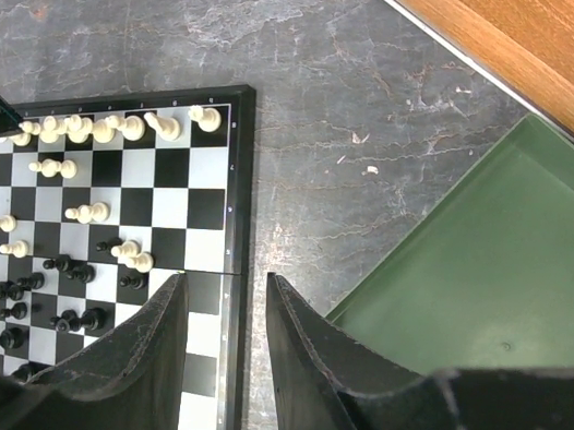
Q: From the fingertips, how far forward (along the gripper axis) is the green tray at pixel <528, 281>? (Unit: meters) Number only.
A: 0.08
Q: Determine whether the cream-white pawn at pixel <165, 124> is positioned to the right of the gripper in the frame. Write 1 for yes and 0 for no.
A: 0
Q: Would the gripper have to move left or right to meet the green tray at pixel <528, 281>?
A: right
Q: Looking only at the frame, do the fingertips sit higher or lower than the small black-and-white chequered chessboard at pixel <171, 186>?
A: lower
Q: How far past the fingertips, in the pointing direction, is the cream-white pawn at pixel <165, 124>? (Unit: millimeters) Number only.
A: 207
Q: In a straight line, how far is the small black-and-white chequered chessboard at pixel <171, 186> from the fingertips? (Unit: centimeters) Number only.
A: 24
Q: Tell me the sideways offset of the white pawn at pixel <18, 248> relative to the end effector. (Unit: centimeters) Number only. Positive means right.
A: -19
